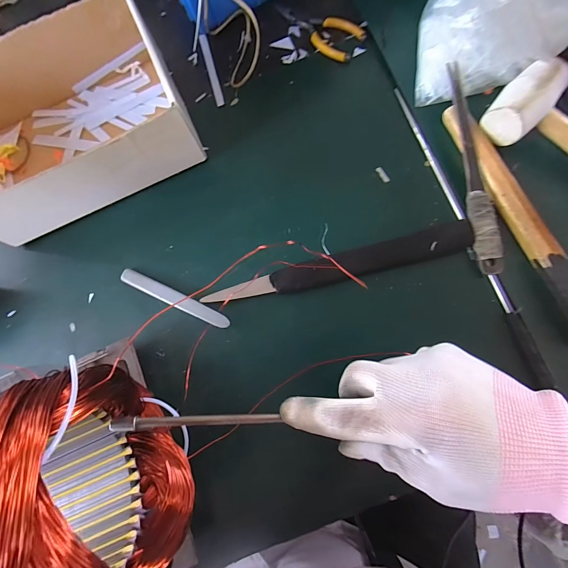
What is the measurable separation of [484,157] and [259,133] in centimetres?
23.3

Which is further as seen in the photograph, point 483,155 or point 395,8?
point 395,8

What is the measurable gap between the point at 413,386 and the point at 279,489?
36.1 cm

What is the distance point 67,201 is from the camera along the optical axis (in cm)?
33.7

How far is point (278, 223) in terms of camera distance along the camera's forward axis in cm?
34.2

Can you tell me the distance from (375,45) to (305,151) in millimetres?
149

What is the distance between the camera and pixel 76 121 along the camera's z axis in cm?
38.6

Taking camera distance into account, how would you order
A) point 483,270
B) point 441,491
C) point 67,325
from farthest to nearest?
point 67,325 > point 483,270 > point 441,491

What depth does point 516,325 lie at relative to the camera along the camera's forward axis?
0.973 feet

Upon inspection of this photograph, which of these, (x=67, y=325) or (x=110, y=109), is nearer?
(x=67, y=325)

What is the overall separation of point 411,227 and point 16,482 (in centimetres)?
33.9

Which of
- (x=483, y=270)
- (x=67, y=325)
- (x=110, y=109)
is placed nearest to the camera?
(x=483, y=270)

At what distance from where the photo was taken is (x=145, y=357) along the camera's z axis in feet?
1.069

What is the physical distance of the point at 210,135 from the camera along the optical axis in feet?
1.213

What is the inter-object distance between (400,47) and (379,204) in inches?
7.30

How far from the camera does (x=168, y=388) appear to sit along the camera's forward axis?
1.041ft

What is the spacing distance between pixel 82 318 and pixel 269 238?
0.216 metres

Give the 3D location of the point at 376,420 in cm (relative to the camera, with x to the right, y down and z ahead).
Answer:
(5.0, 7.5, 17.5)

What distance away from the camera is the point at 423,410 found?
16.7 cm

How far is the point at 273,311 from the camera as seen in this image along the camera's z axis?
0.322m

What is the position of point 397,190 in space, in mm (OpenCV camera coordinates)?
(119, -98, 336)

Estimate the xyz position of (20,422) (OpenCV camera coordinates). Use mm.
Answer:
(-121, 64, 148)

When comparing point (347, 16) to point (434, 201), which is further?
point (347, 16)
